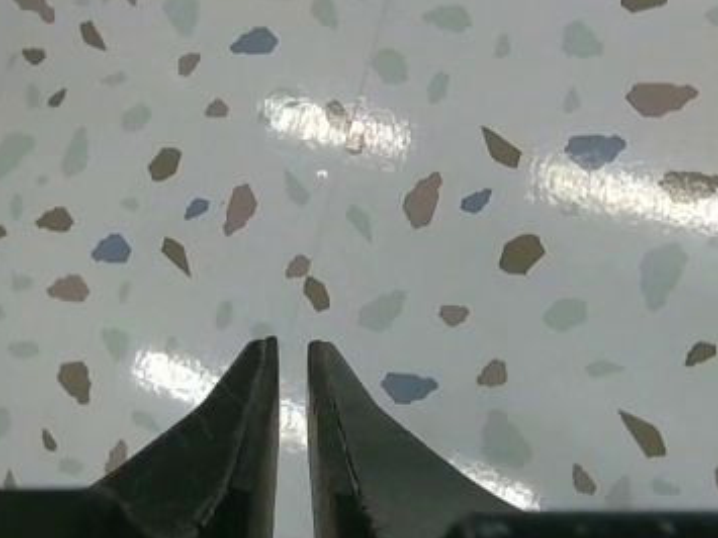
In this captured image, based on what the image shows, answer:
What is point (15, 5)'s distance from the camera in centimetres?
34.6

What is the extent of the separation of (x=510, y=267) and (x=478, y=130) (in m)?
0.05

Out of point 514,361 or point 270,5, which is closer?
point 514,361

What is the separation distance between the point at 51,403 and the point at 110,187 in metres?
0.09

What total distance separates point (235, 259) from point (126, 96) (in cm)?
8.7

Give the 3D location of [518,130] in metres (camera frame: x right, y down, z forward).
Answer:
(0.054, -0.048, 0.279)

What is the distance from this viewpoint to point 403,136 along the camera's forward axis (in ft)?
0.95

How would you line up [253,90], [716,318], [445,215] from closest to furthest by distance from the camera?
[716,318] → [445,215] → [253,90]

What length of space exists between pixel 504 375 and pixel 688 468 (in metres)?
0.06

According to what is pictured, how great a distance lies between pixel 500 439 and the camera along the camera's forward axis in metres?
0.27

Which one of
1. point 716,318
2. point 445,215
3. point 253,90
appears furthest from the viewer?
point 253,90

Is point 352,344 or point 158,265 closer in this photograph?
point 352,344

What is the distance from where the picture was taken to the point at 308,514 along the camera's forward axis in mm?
290

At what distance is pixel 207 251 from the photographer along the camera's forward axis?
0.31 metres

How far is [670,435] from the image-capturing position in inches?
10.18

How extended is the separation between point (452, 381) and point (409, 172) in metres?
0.07

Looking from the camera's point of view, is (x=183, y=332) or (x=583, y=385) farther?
(x=183, y=332)

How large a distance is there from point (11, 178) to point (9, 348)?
0.07 meters

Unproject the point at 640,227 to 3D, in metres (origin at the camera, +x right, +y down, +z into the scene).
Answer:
(0.091, -0.013, 0.266)

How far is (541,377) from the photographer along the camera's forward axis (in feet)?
0.89

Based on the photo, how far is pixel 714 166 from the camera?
0.26 m

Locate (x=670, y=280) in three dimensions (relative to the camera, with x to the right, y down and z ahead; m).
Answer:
(0.099, 0.004, 0.262)

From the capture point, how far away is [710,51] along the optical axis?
0.864 feet
